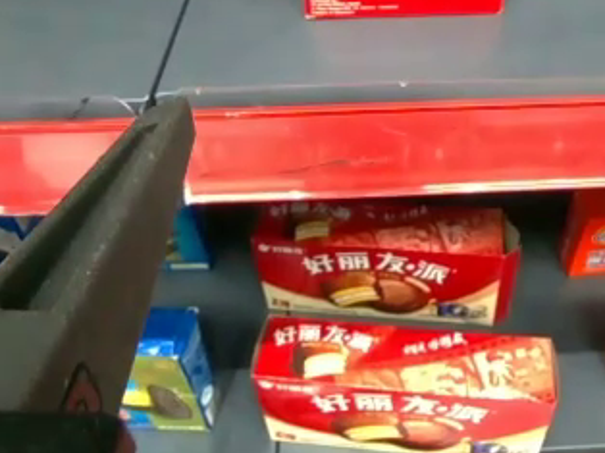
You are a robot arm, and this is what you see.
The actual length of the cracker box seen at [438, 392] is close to 9.4 in.
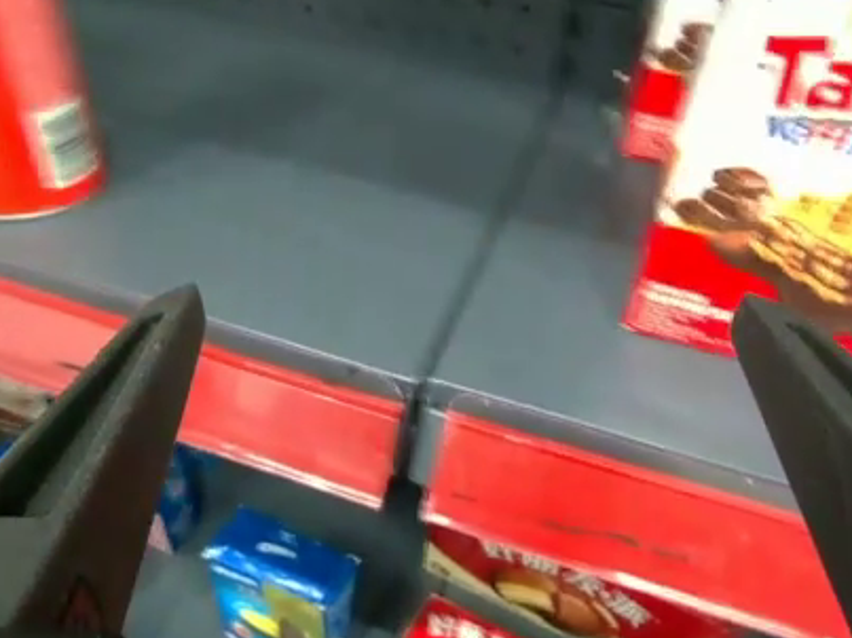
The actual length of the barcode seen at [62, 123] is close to 1.2 in.
